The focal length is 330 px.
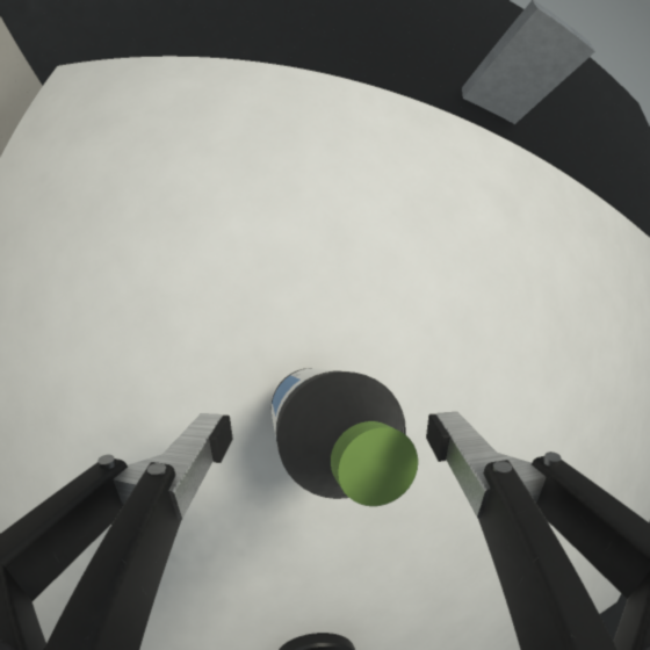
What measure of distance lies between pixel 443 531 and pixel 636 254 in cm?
58.0

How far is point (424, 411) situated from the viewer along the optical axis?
0.949 ft

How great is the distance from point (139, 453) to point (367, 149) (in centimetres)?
36.6

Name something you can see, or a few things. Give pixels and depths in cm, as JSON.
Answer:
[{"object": "bottle", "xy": [361, 450], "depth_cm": 10.6}]

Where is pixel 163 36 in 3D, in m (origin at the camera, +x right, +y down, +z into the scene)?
(-0.964, -1.717, 1.257)

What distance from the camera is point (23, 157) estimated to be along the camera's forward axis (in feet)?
0.777

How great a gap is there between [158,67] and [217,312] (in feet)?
1.062

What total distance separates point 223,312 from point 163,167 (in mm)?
160

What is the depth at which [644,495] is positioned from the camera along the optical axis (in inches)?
14.20

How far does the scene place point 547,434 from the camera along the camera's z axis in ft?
1.037

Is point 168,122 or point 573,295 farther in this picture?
point 573,295

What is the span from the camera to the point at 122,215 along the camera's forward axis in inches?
10.13

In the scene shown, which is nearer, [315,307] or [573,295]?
[315,307]

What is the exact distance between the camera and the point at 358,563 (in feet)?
0.855

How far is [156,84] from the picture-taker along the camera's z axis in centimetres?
27.7

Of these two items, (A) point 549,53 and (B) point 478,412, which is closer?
(B) point 478,412

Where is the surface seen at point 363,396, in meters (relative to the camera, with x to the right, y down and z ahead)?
(0.017, 0.032, 0.144)

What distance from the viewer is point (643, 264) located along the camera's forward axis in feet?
1.341
